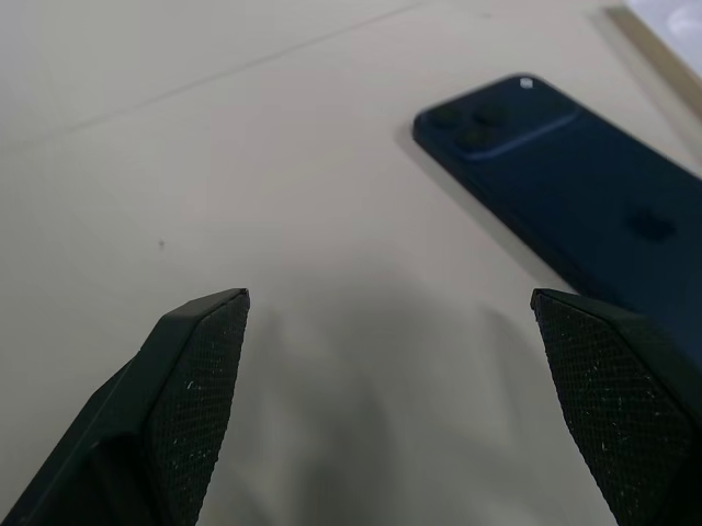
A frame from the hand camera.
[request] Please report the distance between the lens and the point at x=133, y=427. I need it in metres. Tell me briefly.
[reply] The point at x=133, y=427 has a depth from the camera of 0.055 m.
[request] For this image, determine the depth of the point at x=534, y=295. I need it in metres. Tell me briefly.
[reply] The point at x=534, y=295 is at a depth of 0.104 m.
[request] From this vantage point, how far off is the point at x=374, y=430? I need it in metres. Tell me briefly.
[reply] From the viewpoint of this photo, the point at x=374, y=430 is 0.109 m away.
